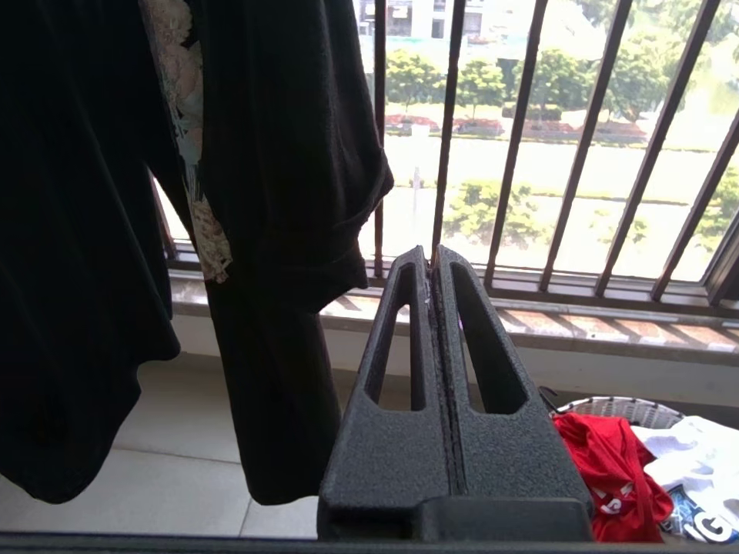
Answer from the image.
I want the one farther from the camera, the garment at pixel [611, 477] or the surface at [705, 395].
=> the surface at [705, 395]
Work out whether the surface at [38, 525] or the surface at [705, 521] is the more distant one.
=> the surface at [38, 525]
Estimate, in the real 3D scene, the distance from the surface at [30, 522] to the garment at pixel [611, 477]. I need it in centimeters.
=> 115.4 centimeters
